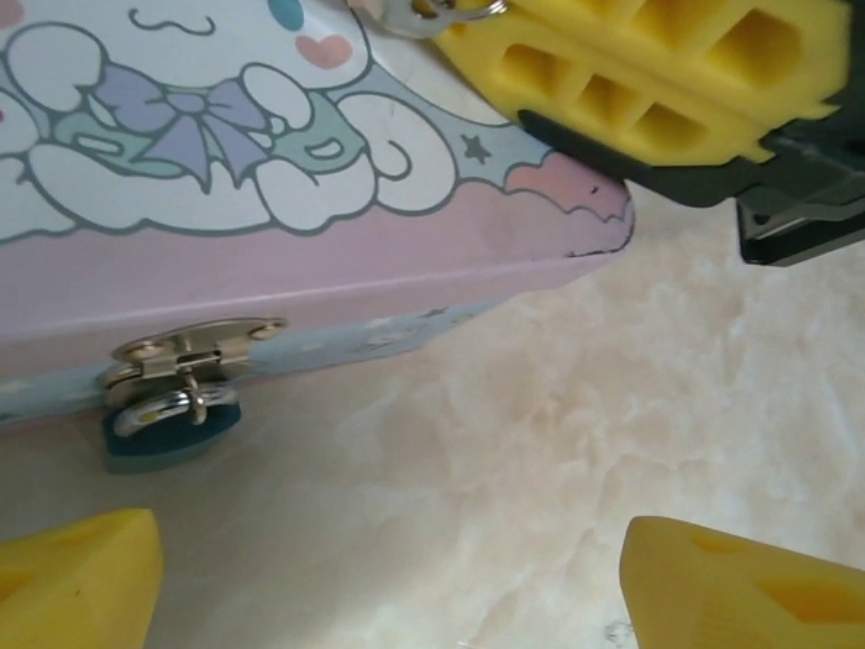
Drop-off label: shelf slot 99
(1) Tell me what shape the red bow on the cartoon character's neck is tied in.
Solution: The bow is purple, not red; it's a looped bow with hanging tails.
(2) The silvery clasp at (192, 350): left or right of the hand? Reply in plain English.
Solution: Looks like left.
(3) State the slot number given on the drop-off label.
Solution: Slot 99
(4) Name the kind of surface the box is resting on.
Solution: A beige, marble-patterned surface
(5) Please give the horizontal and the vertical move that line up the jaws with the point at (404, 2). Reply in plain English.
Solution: 0.1 cm to the right and 7.9 cm up to line up with the point at (404, 2).
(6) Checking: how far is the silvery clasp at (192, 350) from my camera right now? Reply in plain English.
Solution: I'd estimate 8.4 cm.
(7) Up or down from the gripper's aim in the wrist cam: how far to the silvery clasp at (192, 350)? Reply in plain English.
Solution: Just 3.3 cm up.
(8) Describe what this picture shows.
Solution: A pastel box with a cartoon character on its lid and a small padlock on its metal clasp sits on a marbled surface, with yellow gripper parts around it.
